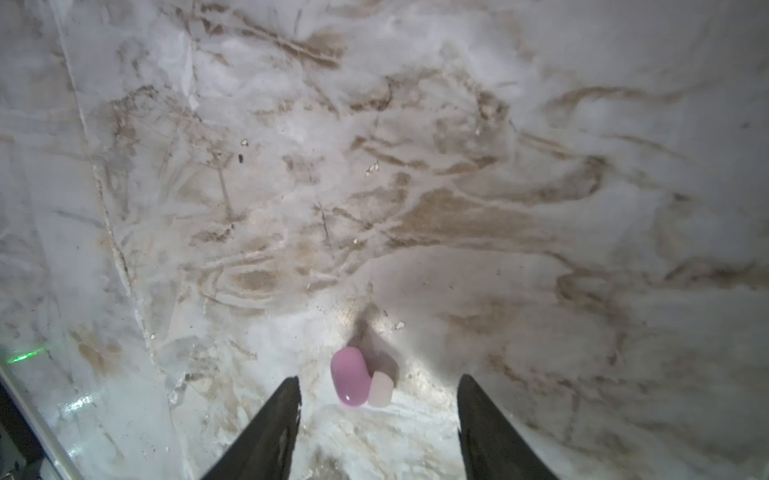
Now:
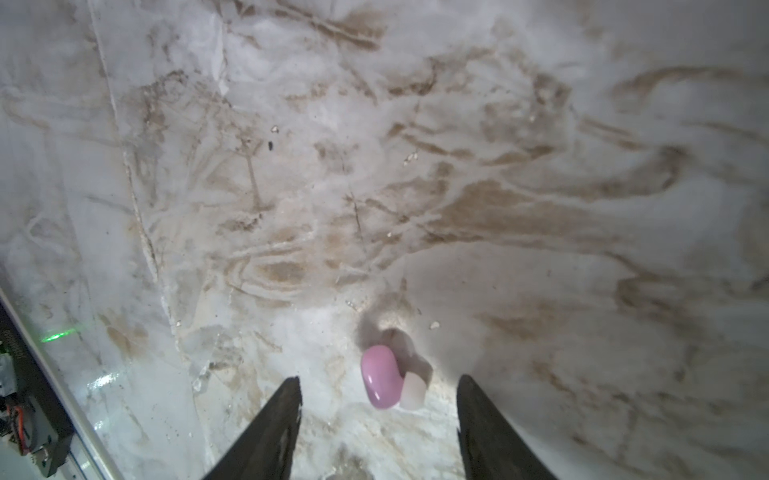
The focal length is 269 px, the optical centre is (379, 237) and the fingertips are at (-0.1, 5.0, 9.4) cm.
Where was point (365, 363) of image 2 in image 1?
[336, 365]
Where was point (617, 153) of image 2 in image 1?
[550, 163]
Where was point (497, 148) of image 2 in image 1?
[448, 159]
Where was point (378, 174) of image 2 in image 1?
[343, 184]
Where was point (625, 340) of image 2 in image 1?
[566, 331]
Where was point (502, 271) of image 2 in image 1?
[458, 271]
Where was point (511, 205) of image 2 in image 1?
[463, 210]
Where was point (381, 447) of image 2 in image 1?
[355, 446]
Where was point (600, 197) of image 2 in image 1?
[538, 202]
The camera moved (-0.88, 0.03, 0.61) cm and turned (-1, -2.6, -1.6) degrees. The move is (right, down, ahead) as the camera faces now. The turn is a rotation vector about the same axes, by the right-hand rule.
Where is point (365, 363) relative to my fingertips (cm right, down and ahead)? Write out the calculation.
Same point in image 1: (336, 365)
Lens distortion: small
Without the rotation = (336, 365) rotated by (1, 2.6, 1.6) degrees = (345, 357)
Shift in x = 345 - 365 = -20 px
Pixels from centre = 345 - 379 = -34 px
Depth = (focal length × move right - pixels from centre × move ahead) / shift = (269 × (-0.88) - (-34) × 0.61) / (-20) = (-236.72 - (-20.74)) / (-20) = -215.98 / (-20) = 10.8 cm
Right of the camera ≈ -0.6 cm
Down from the camera ≈ 4.7 cm
Offset = (right, down, depth) - fingertips = (-0.6, 4.7, 10.8) - (-0.1, 5.0, 9.4) = (-0.5, -0.3, 1.4) cm
Would closing now pinch that exact spot? maybe
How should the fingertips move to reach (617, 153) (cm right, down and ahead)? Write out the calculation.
Same point in image 1: (550, 163)
Lens distortion: small
Without the rotation = (550, 163) rotated by (1, 2.6, 1.6) degrees = (571, 161)
Shift in x = 571 - 617 = -46 px
Pixels from centre = 571 - 379 = 192 px
Depth = (focal length × move right - pixels from centre × move ahead) / shift = (269 × (-0.88) - 192 × 0.61) / (-46) = (-236.72 - 117.12) / (-46) = -353.84 / (-46) = 7.7 cm
Right of the camera = (x - centre x) × depth / focal length = (617 - 379) × 7.7 / 269 = 6.8 cm
Down from the camera = (y - centre y) × depth / focal length = (153 - 237) × 7.7 / 269 = -2.4 cm
Offset = (right, down, depth) - fingertips = (6.8, -2.4, 7.7) - (-0.1, 5.0, 9.4) = (6.9, -7.4, -1.7) cm
Would closing now pinch that exact spot? no
